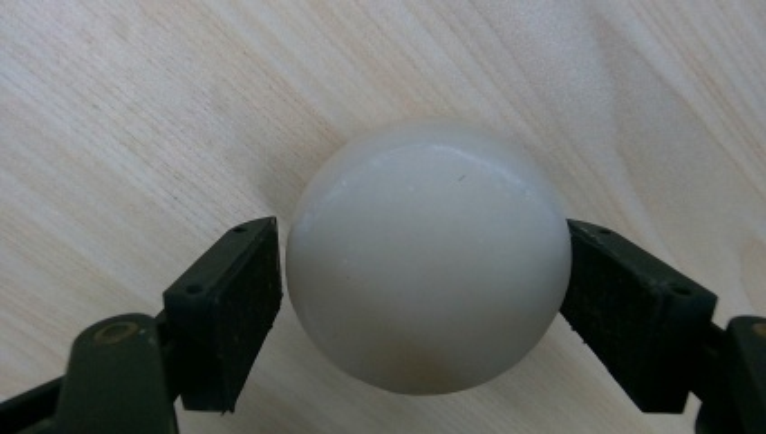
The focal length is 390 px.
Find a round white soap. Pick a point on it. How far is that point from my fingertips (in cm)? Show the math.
Where the fingertips would meet: pixel (413, 239), depth: about 11.2 cm
Round white soap: pixel (429, 250), depth: about 7.6 cm
Ahead = object depth - fingertip depth = 7.6 - 11.2 = -3.6 cm
Right of the fingertips: about 0.0 cm
Down from the fingertips: about 0.0 cm
Total distance = sqrt(ahead^2 + right^2 + down^2) = sqrt((-3.6)^2 + 0.0^2 + 0.0^2) = 3.6 cm
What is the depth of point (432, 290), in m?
0.078
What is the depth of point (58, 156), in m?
0.110
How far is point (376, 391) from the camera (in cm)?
13.7
